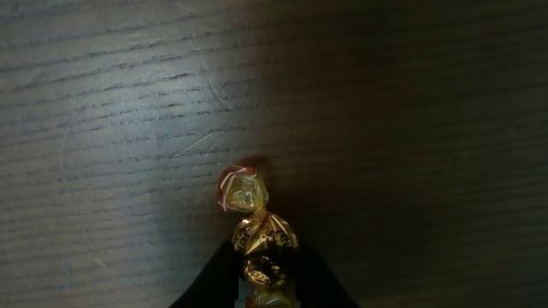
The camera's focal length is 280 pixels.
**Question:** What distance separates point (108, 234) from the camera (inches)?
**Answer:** 3.7 in, roughly.

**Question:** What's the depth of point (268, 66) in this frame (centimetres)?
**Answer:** Approximately 8.4 cm.

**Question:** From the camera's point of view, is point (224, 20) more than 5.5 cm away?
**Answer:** yep

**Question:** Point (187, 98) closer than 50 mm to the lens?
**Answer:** nope

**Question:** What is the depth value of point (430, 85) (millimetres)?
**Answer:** 88 mm or so.

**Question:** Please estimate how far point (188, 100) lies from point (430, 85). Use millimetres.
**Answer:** 75 mm or so.

